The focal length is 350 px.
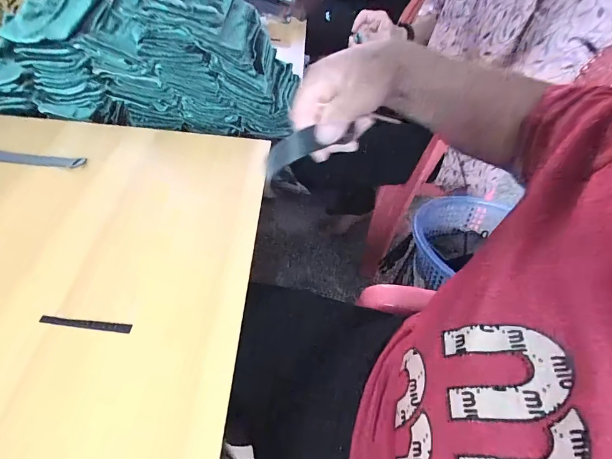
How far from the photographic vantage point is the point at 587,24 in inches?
22.77

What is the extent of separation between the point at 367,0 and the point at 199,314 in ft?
4.006

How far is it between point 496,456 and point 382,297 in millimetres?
282

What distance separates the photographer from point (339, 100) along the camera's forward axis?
0.268 m

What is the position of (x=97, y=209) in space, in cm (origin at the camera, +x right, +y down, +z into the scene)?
(-34.0, -3.2, 53.0)

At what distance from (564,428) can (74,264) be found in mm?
621

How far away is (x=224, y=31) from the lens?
50.8 centimetres

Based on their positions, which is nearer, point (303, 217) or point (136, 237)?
point (136, 237)

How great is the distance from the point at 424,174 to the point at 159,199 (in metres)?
0.582

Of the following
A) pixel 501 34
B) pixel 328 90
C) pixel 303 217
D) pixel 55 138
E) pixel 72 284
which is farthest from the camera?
pixel 303 217

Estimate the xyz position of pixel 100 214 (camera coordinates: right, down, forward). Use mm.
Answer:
(-337, -24, 534)

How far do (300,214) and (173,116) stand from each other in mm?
416

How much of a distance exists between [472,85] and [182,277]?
496mm

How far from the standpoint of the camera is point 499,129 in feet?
1.206

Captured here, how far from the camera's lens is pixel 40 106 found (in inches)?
21.47

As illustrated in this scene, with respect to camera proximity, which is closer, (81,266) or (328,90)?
(328,90)

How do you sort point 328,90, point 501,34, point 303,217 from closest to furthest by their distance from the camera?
point 328,90 < point 501,34 < point 303,217

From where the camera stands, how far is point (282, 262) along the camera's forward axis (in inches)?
39.37

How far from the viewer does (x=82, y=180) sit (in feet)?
1.660

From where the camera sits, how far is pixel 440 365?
0.687ft

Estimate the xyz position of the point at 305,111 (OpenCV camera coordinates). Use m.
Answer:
(-0.002, -0.090, 0.268)

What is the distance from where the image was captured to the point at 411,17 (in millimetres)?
1318

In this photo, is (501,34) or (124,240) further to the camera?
(501,34)
